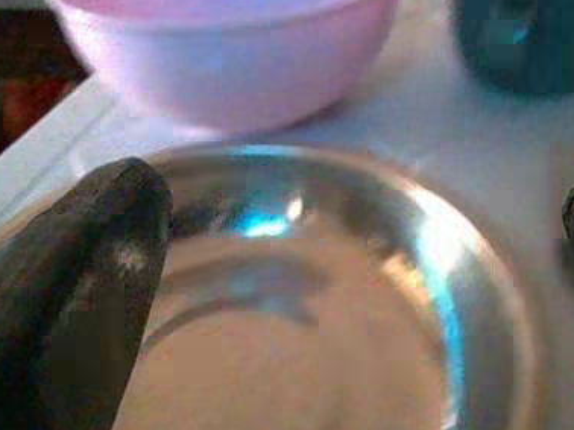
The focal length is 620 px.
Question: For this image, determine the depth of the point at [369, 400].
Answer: Maybe 6.1 inches.

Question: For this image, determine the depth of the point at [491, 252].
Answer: Maybe 6.3 inches.

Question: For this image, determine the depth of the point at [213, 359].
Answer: Maybe 6.7 inches.

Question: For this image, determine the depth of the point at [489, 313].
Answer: Maybe 6.0 inches.

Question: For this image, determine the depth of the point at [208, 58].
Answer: Maybe 8.1 inches.

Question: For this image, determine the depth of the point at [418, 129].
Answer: Maybe 9.9 inches.

